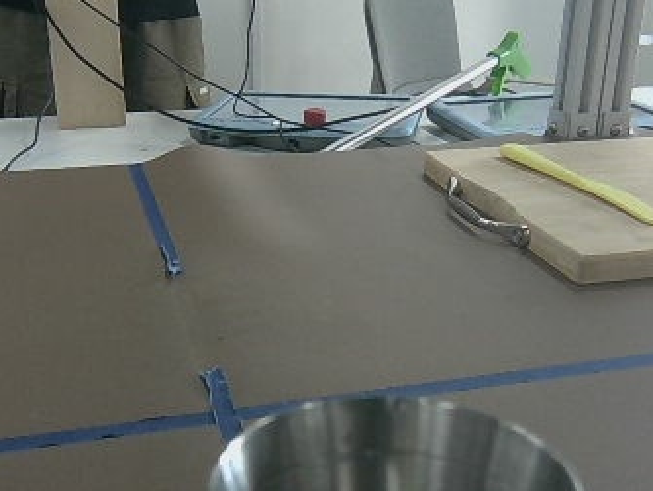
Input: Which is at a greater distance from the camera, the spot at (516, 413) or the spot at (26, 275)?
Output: spot at (26, 275)
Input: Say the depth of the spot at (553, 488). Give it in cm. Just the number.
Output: 17
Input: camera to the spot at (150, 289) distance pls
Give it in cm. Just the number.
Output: 49
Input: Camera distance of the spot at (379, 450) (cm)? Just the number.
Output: 19
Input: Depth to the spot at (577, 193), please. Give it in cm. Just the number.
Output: 61
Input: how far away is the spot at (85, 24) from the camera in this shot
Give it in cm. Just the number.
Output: 125
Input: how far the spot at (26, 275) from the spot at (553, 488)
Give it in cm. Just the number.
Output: 40
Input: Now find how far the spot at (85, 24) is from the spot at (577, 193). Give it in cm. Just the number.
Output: 85
